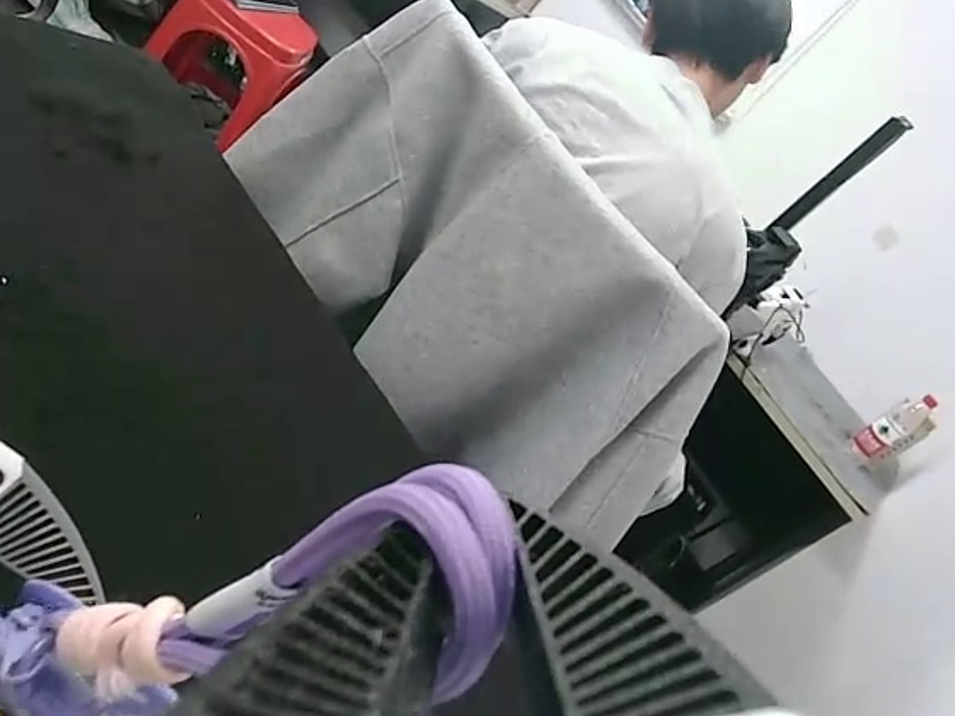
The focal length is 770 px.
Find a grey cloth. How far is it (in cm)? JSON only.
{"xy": [543, 352], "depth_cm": 77.3}
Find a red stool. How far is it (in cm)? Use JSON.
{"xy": [275, 45], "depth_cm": 174.4}
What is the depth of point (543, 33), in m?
0.897
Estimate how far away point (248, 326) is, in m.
0.615
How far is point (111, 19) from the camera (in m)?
2.015
